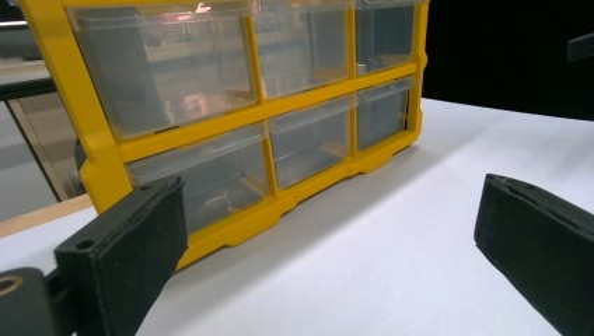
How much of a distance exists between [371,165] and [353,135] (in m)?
0.053

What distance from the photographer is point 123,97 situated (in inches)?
7.91

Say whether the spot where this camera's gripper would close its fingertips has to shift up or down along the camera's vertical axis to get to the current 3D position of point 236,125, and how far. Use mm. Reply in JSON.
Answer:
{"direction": "up", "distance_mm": 43}

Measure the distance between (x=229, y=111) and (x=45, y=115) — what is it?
3.833 feet

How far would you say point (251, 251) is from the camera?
0.277 meters

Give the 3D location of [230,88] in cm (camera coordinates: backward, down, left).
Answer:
(-25.0, -6.5, 5.5)

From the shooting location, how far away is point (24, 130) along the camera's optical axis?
1036 mm

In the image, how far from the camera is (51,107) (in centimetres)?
106.5

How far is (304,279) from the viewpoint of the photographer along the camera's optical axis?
0.798 ft

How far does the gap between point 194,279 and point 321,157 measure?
0.183 m

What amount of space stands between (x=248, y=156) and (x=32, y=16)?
0.555 feet

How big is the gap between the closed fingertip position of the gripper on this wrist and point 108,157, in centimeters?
15.5

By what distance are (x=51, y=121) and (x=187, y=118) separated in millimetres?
1167

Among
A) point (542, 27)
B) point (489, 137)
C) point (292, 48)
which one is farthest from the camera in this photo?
point (542, 27)

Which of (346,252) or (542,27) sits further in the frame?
(542,27)

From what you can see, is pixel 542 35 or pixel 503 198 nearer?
pixel 503 198

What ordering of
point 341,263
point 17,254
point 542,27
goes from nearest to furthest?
point 341,263, point 17,254, point 542,27

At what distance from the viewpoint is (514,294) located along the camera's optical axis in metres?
0.213

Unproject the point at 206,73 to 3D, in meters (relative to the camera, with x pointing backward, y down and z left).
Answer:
(-0.233, -0.073, 0.070)

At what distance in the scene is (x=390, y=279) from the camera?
0.236 meters

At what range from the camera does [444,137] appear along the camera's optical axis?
0.467 meters

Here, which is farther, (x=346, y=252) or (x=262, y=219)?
(x=262, y=219)

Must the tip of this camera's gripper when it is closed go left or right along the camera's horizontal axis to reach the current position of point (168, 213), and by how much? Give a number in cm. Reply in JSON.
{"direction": "left", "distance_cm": 4.5}

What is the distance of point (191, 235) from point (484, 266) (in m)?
0.242

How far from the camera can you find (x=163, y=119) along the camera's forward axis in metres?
0.222

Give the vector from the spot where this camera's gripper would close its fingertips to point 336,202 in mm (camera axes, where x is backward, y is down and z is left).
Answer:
(-222, 30, -34)

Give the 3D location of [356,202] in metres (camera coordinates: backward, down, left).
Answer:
(-0.333, 0.037, -0.064)
